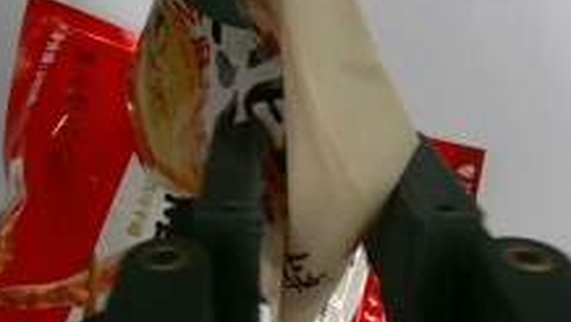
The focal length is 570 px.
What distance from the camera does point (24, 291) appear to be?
0.217 meters

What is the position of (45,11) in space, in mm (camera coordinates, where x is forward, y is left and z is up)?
(248, 108, 67)

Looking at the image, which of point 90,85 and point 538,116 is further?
point 538,116

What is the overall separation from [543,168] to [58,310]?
0.795 feet

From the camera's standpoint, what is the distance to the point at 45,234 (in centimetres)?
22.2

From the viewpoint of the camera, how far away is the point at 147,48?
0.147 m

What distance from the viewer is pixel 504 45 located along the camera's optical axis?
12.37 inches

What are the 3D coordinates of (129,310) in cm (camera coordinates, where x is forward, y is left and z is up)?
(6.3, 1.7, -1.6)

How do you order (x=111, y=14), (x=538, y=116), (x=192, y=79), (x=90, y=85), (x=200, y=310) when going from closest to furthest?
(x=200, y=310), (x=192, y=79), (x=90, y=85), (x=111, y=14), (x=538, y=116)

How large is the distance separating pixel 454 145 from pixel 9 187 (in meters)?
0.204

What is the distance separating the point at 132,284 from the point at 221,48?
0.218 ft

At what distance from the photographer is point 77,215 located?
0.746 ft

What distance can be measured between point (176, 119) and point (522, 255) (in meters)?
0.096

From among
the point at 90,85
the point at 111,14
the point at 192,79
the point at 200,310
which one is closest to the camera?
the point at 200,310

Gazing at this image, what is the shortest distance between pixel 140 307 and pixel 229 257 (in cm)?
1.6

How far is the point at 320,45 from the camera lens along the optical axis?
62 millimetres

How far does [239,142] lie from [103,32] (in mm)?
185

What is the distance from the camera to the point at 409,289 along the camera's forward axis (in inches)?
2.97

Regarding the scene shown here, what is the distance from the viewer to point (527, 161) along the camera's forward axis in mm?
300

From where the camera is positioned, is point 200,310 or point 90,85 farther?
point 90,85

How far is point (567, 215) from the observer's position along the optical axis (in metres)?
0.297

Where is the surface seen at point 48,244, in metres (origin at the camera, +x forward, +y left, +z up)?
(0.221, 0.093, -0.033)

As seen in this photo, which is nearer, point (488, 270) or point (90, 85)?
point (488, 270)
